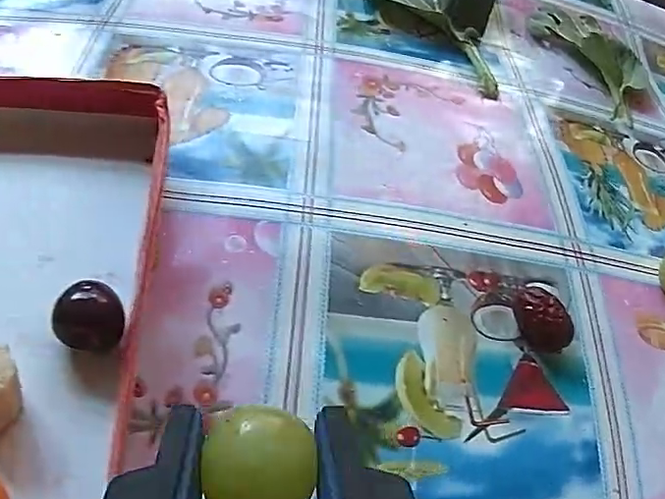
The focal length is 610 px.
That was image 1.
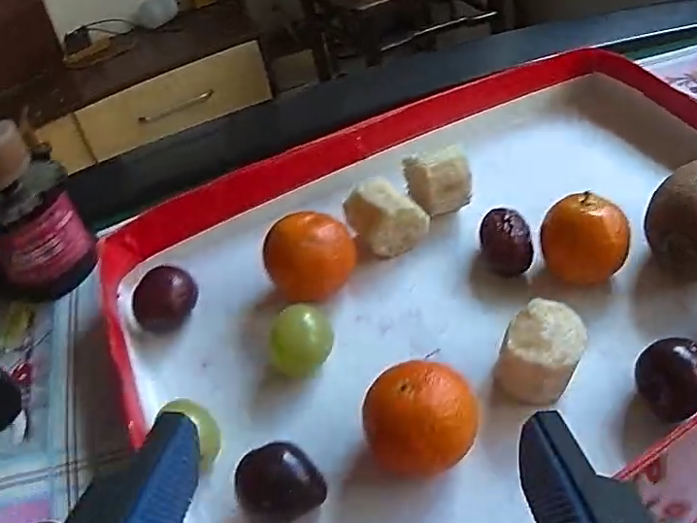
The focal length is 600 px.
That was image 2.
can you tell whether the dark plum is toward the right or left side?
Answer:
Right
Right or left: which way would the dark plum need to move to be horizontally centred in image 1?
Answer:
Right
